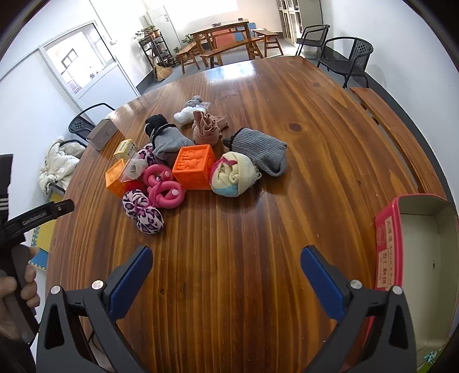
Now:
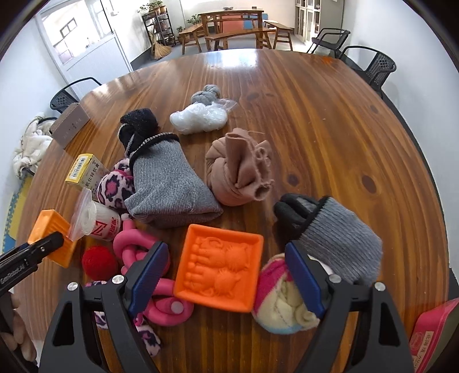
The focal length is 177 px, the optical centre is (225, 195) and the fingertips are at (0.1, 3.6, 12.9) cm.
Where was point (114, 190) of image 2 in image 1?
[143, 157]
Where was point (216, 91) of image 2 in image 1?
[198, 99]
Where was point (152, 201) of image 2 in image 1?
[166, 146]
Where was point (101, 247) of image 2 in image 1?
[136, 182]
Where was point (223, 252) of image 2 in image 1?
[194, 153]
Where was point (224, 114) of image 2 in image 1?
[203, 110]
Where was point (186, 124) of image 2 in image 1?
[182, 118]
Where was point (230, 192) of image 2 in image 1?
[200, 136]
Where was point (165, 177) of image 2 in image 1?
[171, 138]
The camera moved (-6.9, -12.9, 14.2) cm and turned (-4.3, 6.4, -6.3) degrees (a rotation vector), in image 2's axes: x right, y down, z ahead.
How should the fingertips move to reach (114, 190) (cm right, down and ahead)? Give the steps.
Match in image 1: (143, 157)
Lens distortion: too large to triangulate
Estimated depth ≈ 16.7 cm
Right of the camera ≈ -12.2 cm
Down from the camera ≈ -0.5 cm
Offset = (right, down, depth) - fingertips = (-12.2, -0.5, 16.7) - (0.1, 3.6, 12.9) = (-12.3, -4.1, 3.8) cm
Is that point where the fingertips would close? no
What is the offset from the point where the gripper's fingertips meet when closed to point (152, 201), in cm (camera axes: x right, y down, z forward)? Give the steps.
Match in image 1: (166, 146)
Lens distortion: too large to triangulate
Estimated depth ≈ 13.5 cm
Right of the camera ≈ -5.9 cm
Down from the camera ≈ 0.5 cm
Offset = (right, down, depth) - fingertips = (-5.9, 0.5, 13.5) - (0.1, 3.6, 12.9) = (-6.0, -3.1, 0.6) cm
Is that point where the fingertips would close? no
